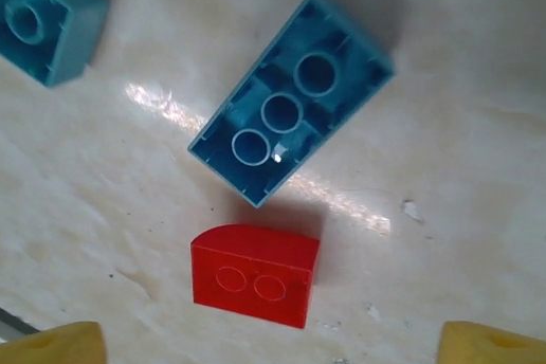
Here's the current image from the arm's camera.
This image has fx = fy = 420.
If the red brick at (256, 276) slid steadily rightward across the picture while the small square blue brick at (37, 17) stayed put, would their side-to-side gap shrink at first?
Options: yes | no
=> no
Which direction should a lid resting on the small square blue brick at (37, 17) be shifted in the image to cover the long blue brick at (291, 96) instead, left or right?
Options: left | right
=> right
